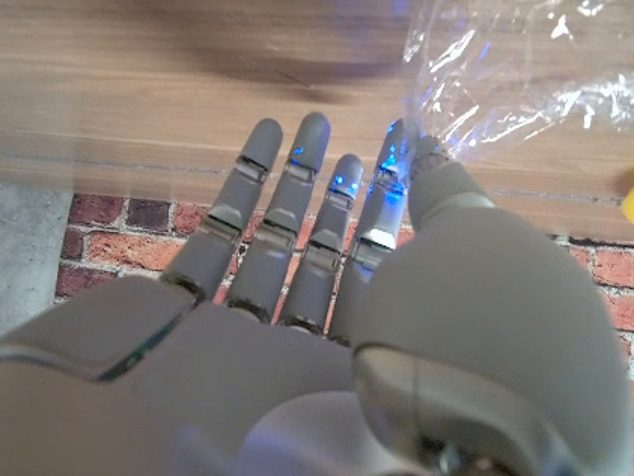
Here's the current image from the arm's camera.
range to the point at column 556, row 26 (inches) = 4.4
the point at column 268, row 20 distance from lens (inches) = 5.2
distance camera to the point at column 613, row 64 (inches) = 4.9
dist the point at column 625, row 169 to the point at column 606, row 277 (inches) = 17.8
